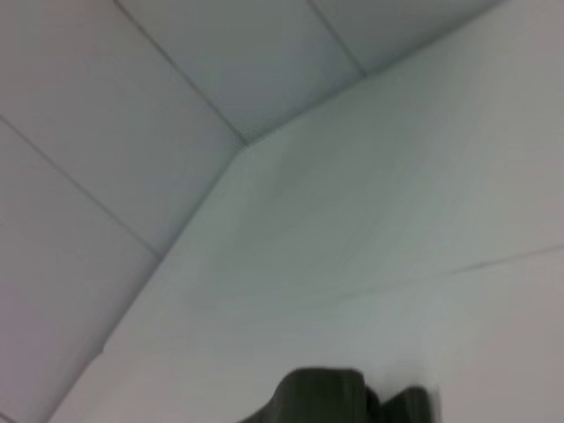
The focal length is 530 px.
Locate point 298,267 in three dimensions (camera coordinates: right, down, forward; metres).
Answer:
(0.014, 0.065, 0.647)

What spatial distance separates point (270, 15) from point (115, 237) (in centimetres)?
51.8

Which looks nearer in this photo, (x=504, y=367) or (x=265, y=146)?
(x=504, y=367)

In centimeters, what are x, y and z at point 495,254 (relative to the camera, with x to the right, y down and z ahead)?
(16.8, 3.3, 43.3)

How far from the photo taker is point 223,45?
111.7 centimetres

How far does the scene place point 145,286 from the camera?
3.355 ft

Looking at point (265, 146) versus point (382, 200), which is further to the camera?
point (265, 146)

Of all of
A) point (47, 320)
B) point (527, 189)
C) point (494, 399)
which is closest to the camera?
point (494, 399)

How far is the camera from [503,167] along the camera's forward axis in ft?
1.68

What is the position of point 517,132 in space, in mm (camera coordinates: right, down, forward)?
(231, -81, 541)

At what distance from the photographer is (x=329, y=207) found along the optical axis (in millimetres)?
712

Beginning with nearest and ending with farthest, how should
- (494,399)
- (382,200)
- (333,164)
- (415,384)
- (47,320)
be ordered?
1. (494,399)
2. (415,384)
3. (382,200)
4. (333,164)
5. (47,320)

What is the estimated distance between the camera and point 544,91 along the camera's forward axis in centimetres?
56.5

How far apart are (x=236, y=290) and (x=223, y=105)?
63.5 centimetres

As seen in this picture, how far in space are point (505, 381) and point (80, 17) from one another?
3.487 ft

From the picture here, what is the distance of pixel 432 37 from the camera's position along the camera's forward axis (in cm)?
91.2

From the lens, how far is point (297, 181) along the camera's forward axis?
2.861 feet

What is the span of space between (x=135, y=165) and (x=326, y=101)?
414mm

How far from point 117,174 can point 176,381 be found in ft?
1.78

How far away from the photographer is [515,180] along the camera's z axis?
0.49m

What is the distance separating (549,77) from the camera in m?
0.58

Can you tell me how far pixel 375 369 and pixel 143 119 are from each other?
86.8 cm

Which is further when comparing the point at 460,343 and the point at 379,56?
the point at 379,56
